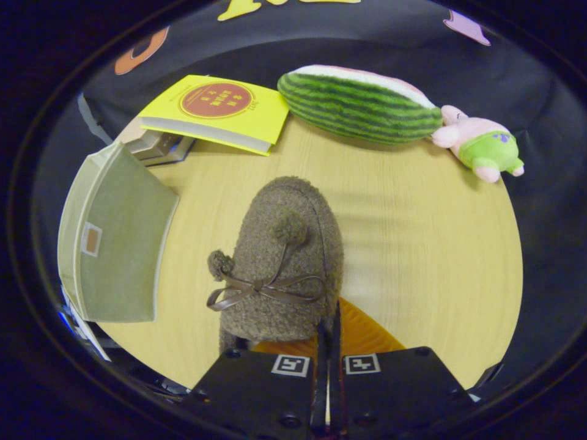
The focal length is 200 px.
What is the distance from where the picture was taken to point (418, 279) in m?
0.212

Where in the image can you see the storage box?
(111, 244)

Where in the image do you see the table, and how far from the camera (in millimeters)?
(417,256), 225 millimeters

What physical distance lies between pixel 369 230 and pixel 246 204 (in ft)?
0.600

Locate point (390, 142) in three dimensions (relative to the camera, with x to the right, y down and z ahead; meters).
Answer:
(0.157, -0.152, 0.278)

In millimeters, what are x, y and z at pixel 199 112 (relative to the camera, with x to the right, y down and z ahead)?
(-171, -205, 255)

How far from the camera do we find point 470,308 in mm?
172

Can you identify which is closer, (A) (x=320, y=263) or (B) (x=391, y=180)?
(A) (x=320, y=263)

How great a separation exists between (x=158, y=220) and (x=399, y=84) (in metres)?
0.440

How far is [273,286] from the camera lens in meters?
0.099

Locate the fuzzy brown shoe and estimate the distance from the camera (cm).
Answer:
[284, 263], 10.6 cm

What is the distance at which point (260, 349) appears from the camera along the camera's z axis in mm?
78

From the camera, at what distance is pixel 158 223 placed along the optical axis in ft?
0.871

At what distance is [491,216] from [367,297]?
0.299 m

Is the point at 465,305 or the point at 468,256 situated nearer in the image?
the point at 465,305

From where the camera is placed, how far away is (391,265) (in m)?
0.227

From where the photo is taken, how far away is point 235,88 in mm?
295

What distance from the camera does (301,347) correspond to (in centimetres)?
8.0

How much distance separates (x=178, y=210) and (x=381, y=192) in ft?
1.110
